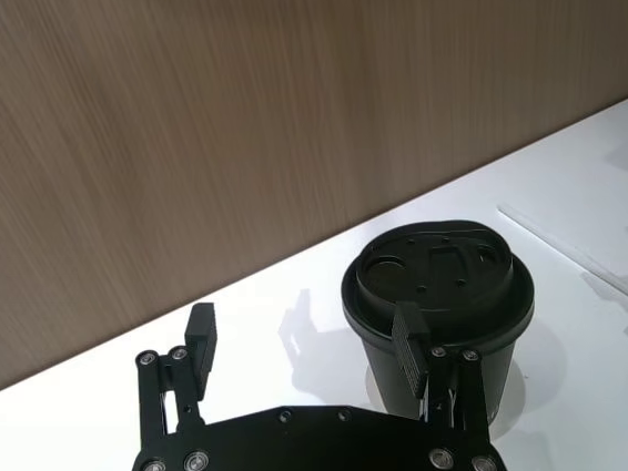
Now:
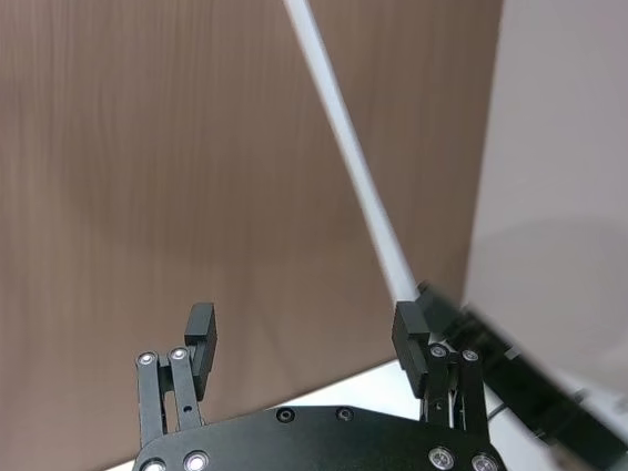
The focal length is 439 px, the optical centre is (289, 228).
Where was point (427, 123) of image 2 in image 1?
out of view
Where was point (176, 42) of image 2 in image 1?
out of view
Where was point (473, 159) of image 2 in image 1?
out of view
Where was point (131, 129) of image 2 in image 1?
out of view
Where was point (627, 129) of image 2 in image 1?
out of view
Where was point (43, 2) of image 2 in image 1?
out of view
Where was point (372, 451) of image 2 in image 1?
on the gripper
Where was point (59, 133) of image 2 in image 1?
out of view
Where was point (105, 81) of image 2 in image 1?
out of view
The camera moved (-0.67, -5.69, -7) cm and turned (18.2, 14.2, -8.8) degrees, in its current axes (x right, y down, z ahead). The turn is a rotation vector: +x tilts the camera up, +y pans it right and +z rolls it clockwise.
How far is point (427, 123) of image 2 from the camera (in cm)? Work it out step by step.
In image 1: out of view, so can't triangulate
Depth by eye ~ 52.2 cm
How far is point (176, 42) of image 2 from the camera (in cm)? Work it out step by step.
In image 1: out of view, so can't triangulate
Depth by eye ~ 31.9 cm
